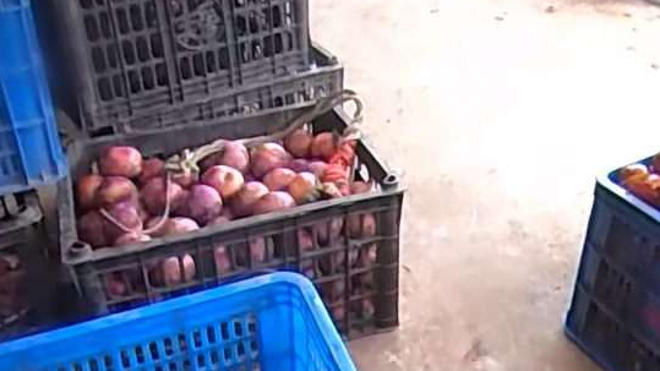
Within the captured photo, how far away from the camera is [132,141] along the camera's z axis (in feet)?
3.967

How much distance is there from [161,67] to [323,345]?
66.4cm

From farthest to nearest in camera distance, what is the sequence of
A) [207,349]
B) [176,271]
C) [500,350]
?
[500,350]
[176,271]
[207,349]

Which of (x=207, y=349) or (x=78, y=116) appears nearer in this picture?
(x=207, y=349)

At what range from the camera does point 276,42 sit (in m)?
1.559

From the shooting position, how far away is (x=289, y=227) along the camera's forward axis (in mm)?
1043

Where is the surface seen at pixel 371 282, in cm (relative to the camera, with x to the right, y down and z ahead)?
(6.9, 16.0, 116.8)

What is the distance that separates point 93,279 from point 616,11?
194.0 cm

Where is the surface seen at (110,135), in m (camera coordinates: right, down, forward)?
(-0.361, -0.083, 1.175)

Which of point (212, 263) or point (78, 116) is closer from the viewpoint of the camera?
point (212, 263)

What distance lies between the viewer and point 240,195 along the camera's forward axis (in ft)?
3.558

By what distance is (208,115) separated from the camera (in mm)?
1269

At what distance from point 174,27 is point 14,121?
37.7cm

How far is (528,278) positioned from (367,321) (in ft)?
0.911

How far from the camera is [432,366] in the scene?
3.740 feet

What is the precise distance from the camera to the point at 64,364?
0.785m

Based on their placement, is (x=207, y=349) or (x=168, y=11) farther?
(x=168, y=11)

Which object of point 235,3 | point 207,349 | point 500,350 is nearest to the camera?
point 207,349

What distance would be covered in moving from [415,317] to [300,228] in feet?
0.971

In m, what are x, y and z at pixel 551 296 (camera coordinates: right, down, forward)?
(0.352, 0.177, 1.115)

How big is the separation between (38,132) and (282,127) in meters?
0.428

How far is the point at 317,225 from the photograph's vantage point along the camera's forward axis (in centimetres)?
107.5

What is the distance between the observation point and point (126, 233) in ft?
3.202
